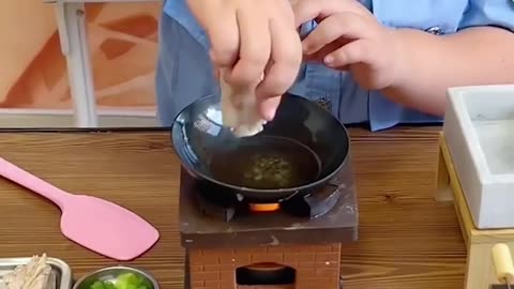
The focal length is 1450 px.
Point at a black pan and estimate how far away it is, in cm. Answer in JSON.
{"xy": [266, 151], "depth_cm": 101.4}
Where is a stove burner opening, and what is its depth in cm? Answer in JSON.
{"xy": [266, 275], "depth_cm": 98.3}
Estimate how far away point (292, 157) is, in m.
1.01
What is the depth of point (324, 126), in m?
1.02
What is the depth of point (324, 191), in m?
0.96
